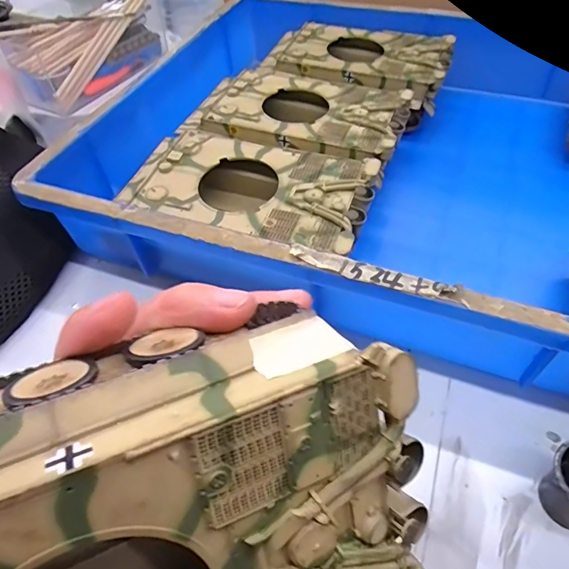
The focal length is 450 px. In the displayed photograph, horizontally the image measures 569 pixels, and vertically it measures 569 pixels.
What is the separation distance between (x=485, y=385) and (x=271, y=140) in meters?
0.230

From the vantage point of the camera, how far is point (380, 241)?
0.334 metres

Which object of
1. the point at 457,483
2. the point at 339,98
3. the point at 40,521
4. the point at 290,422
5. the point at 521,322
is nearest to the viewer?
the point at 40,521

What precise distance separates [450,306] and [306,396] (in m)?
0.135

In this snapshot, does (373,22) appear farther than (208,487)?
Yes

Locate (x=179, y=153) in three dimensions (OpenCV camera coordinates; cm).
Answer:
(-7.7, -9.6, 32.7)

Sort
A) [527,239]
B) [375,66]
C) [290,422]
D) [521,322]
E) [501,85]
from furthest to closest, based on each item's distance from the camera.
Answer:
[501,85] > [375,66] > [527,239] > [521,322] > [290,422]

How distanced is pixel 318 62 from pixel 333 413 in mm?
398

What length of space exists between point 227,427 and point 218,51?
1.548 feet

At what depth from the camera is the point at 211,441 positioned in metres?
0.099

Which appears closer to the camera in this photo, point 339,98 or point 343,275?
point 343,275

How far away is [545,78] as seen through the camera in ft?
1.478

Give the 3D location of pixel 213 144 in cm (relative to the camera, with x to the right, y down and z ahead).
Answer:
(-5.4, -10.6, 33.8)

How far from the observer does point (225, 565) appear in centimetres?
10.9

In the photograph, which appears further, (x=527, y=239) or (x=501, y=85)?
(x=501, y=85)

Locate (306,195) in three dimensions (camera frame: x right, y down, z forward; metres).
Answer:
(0.014, -0.058, 0.293)

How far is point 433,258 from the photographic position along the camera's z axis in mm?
333

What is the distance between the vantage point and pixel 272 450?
0.349 ft

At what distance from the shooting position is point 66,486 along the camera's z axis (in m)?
0.087

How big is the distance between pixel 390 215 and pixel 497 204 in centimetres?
9.2

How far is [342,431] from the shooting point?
114 millimetres

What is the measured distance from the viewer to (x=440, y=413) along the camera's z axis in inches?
10.18

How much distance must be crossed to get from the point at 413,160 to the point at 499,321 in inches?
8.99
